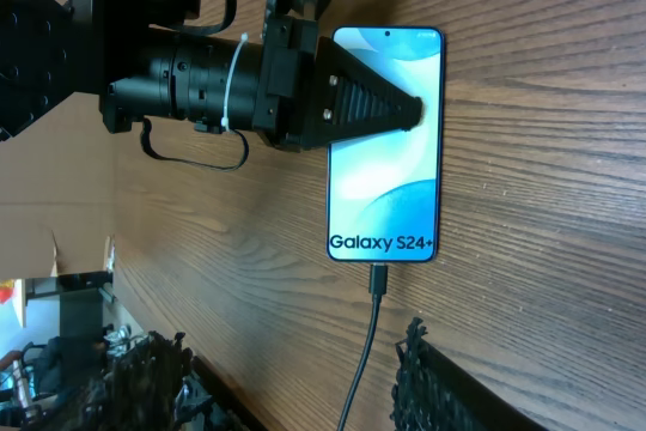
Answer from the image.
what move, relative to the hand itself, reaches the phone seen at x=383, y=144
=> Right by 60 millimetres / up by 5 millimetres / forward by 187 millimetres.
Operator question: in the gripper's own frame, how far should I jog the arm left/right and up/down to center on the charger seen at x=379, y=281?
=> Right by 61 millimetres / down by 90 millimetres.
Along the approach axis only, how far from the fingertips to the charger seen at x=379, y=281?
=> 163 millimetres.
